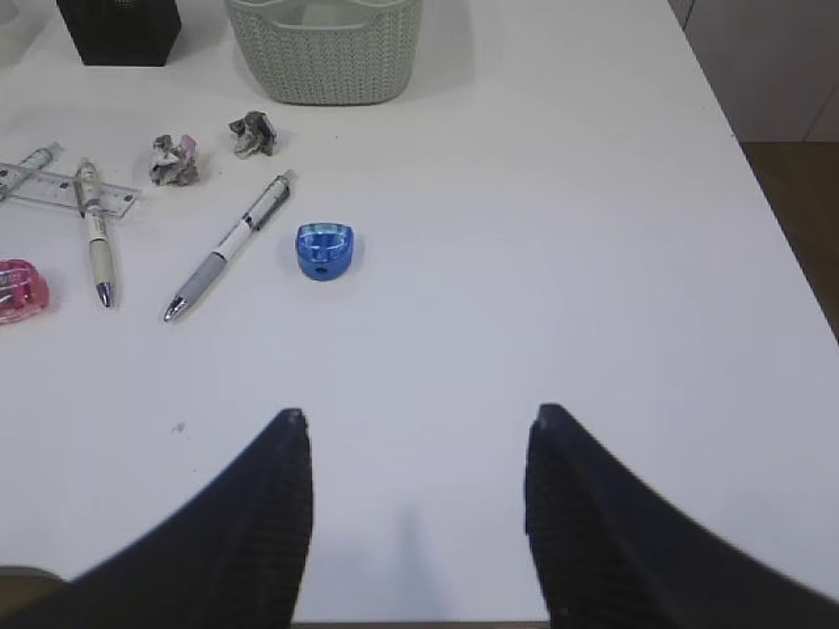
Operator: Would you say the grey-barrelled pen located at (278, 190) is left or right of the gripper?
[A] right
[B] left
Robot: [B] left
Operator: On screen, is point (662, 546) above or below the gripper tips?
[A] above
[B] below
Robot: [B] below
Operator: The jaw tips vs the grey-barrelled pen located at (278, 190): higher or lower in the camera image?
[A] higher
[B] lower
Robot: [B] lower
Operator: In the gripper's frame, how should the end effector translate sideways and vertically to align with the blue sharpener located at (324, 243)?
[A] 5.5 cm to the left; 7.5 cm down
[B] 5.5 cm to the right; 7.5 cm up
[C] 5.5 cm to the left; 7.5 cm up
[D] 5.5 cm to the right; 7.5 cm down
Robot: [A] 5.5 cm to the left; 7.5 cm down
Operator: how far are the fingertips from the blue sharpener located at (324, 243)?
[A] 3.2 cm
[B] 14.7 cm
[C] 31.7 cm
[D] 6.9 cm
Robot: [C] 31.7 cm
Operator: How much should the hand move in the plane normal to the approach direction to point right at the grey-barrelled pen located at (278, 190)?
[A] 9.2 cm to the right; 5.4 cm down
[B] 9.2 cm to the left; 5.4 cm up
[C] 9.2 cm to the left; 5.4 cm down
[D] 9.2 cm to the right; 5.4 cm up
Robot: [C] 9.2 cm to the left; 5.4 cm down
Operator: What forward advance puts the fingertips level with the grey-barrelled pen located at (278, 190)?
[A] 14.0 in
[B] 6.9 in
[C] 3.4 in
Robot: [A] 14.0 in
